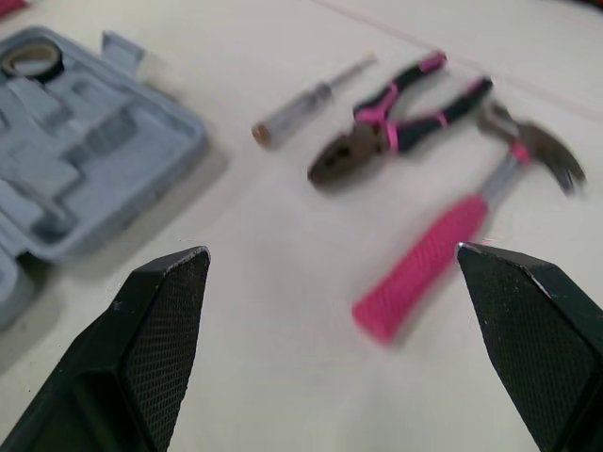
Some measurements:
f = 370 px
How much distance separates the camera from the spot at (197, 182)?
A) 230 mm
B) 740 mm
C) 128 mm
D) 412 mm
A
How much distance separates the camera from the spot at (154, 284)?
A) 120 mm
B) 69 mm
B
How much distance separates the camera from the spot at (118, 311)?
A) 64 mm
B) 43 mm
C) 30 mm
A
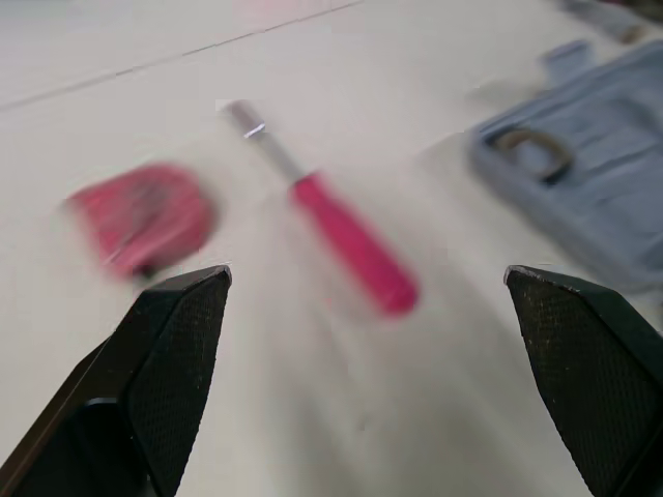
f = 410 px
How much distance separates the camera from the spot at (382, 225)?
A) 311 mm
B) 137 mm
C) 207 mm
D) 469 mm
C
How much distance separates the camera from the spot at (426, 233)?
A) 204 mm
B) 880 mm
C) 424 mm
A
How much distance separates the camera from the spot at (443, 175)?
A) 420 mm
B) 228 mm
B
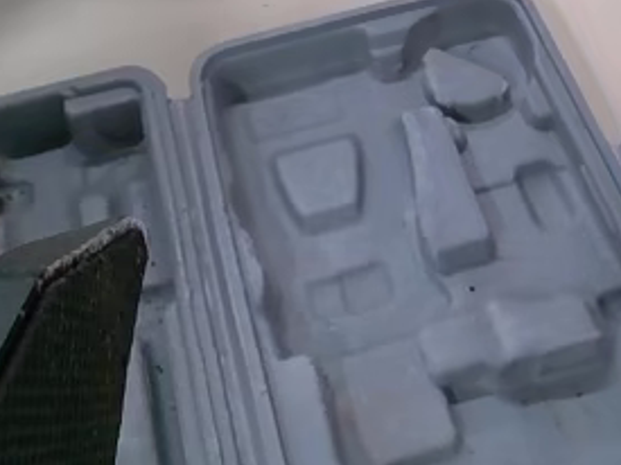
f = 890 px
How much distance separates the camera from the spot at (412, 21)?
A) 1070 mm
B) 571 mm
C) 304 mm
C
How much distance separates the camera from the spot at (86, 136)?
A) 173 mm
B) 100 mm
C) 519 mm
D) 300 mm
D
How much distance separates the camera from the spot at (502, 129)?
A) 759 mm
B) 286 mm
C) 1236 mm
D) 465 mm
B
